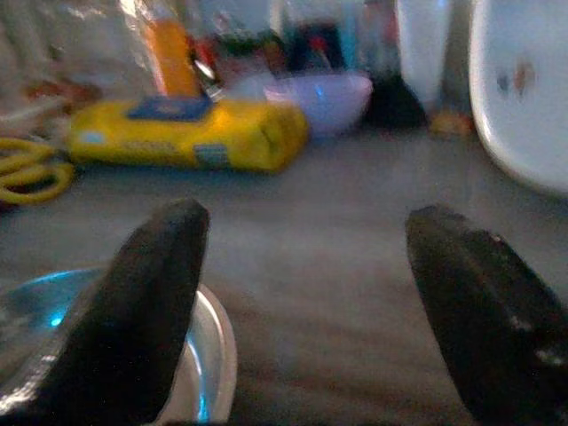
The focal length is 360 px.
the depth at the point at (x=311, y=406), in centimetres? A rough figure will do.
Its depth is about 15 cm.
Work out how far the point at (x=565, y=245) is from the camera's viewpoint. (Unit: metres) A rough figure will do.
That's 0.22 m.
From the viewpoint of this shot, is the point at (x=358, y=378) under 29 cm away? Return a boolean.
true
